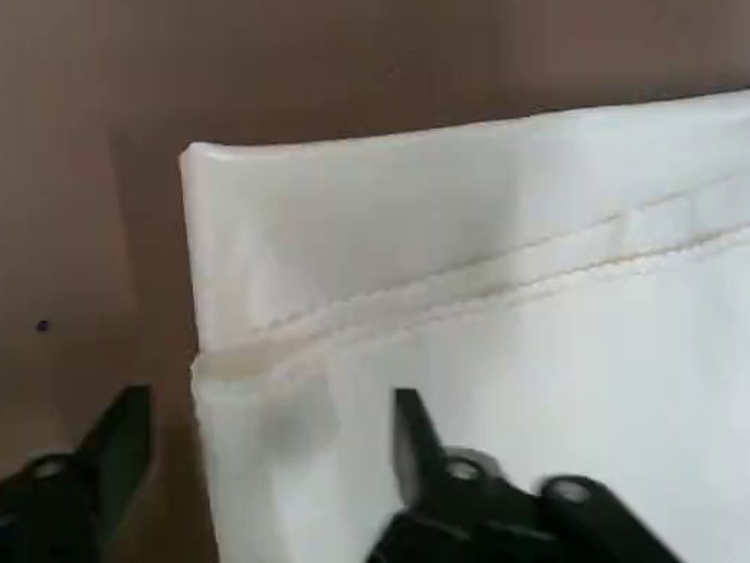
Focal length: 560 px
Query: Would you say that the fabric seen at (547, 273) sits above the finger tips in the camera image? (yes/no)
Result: yes
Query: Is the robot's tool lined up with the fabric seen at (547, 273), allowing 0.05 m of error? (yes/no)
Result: no
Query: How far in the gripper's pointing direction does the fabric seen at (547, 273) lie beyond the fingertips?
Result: 60 mm
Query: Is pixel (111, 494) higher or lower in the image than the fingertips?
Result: lower
